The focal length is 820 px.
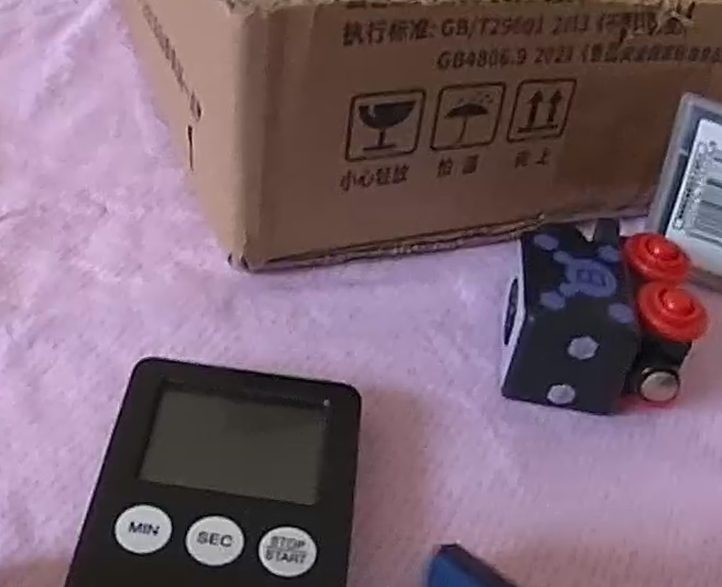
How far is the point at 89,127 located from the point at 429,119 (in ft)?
0.41

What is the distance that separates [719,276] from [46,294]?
8.08 inches

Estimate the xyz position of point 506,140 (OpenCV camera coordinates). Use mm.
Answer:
(41, -42, 222)

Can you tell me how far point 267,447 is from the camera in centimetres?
17.0

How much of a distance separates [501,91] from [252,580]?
0.448 feet

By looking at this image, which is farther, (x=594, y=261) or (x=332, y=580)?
(x=594, y=261)

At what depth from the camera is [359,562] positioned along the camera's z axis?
16.2 centimetres

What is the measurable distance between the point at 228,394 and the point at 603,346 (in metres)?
0.09

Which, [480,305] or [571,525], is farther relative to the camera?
[480,305]

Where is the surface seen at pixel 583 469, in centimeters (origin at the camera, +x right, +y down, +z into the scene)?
(5.5, 4.1, 19.0)

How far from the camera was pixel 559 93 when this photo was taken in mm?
219

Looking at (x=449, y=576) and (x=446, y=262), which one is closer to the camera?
(x=449, y=576)

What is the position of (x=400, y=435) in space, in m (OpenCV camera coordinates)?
(0.009, 0.033, 0.189)

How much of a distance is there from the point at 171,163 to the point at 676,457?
0.570 feet

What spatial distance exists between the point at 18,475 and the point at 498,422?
0.11 metres

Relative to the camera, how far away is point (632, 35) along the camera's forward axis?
0.21 m

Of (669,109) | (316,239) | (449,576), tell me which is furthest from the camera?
(669,109)

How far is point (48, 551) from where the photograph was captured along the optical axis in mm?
151

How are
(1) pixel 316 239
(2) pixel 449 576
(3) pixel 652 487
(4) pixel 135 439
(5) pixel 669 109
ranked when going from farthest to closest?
(5) pixel 669 109
(1) pixel 316 239
(3) pixel 652 487
(4) pixel 135 439
(2) pixel 449 576

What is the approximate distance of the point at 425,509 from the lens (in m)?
0.17

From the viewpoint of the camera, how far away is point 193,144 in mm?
233

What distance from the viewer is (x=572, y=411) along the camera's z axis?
0.20 metres

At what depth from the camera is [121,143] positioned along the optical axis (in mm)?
261
